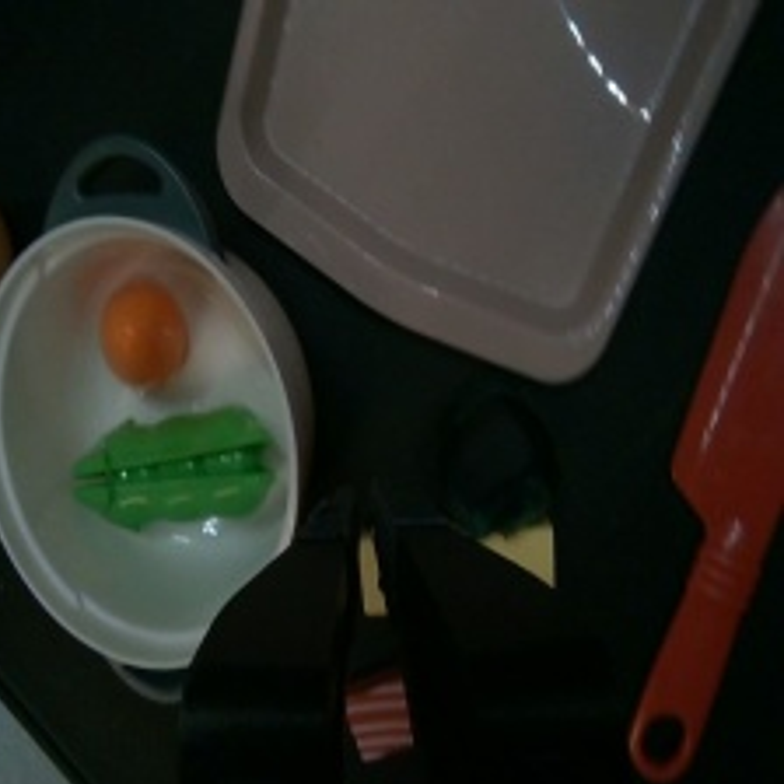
- Tell me how wide the orange ball is. Answer in inches. Format: JSON
- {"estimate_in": 1.2}
- Find the distance between the green pea pod and the camera. Answer in inches. Format: JSON
- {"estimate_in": 8.4}
